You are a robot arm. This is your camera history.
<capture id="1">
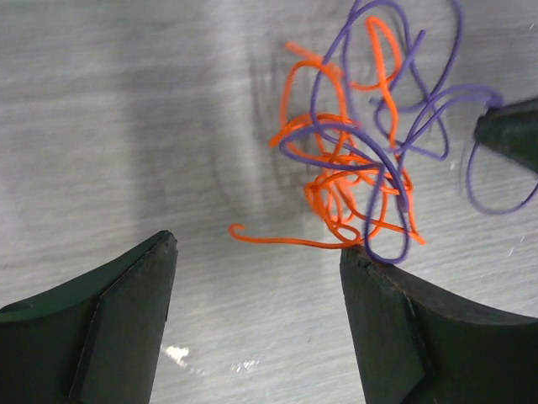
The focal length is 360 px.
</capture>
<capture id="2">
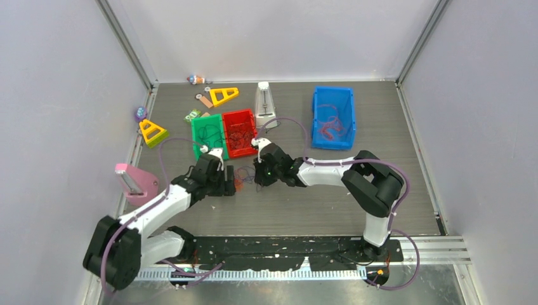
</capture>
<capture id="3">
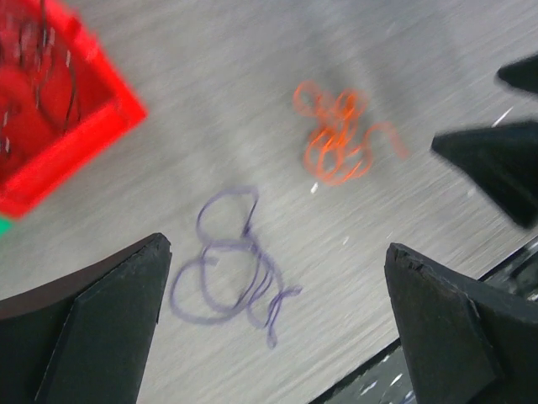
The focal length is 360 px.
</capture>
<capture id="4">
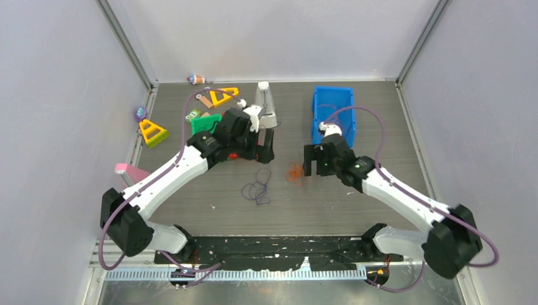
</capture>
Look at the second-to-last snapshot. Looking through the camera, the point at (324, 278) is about 35.6 cm away.
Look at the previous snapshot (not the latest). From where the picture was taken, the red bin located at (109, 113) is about 25.0 cm away.
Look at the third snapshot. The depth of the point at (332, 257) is 35.5 cm.
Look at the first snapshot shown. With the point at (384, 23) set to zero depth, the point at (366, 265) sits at -4.5 cm.
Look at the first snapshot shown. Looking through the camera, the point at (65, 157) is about 14.2 cm away.
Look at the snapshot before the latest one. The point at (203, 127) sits 31.2 cm from the camera.
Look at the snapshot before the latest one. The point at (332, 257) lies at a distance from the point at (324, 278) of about 2.3 cm.
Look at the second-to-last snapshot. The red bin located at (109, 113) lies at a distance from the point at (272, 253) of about 17.9 cm.
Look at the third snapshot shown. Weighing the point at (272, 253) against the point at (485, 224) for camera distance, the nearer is the point at (272, 253).
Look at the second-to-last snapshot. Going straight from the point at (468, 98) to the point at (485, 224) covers 14.1 cm.
